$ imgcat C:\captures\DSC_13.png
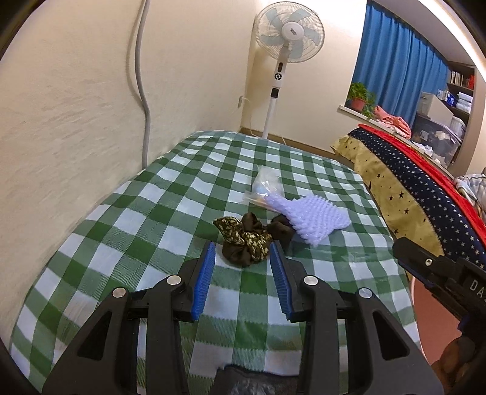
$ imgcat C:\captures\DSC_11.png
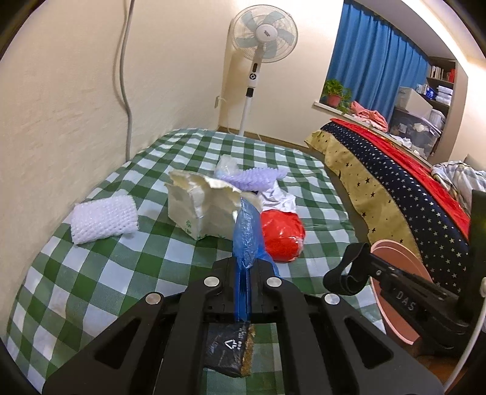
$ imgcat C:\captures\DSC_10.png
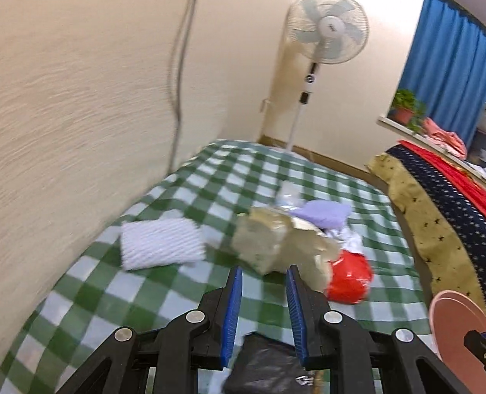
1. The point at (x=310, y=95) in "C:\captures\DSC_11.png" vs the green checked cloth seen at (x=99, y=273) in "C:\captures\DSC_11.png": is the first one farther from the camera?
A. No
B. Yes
B
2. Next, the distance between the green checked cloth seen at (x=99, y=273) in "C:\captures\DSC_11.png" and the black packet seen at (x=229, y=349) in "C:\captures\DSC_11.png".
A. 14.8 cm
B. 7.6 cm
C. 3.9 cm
A
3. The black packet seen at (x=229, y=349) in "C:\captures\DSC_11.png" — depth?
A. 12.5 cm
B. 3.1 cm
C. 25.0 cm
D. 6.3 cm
A
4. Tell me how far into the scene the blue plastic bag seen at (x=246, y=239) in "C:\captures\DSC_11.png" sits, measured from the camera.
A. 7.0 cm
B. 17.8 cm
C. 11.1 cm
C
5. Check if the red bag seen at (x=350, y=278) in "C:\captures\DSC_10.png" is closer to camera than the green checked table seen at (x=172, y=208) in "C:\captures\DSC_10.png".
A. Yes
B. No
A
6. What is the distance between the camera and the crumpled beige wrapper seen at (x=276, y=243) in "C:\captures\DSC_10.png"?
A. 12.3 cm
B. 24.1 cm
B
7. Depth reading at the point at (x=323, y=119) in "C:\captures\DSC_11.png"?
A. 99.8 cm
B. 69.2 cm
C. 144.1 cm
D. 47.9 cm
C
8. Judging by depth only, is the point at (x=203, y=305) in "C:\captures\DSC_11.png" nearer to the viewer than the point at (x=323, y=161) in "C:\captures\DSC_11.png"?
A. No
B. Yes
B
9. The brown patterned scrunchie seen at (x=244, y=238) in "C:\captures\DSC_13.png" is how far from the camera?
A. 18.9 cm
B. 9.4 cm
A
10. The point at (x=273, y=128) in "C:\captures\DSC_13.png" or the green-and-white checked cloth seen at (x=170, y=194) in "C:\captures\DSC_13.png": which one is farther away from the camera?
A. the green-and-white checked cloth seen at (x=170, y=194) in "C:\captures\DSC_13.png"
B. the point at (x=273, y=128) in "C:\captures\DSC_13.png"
B
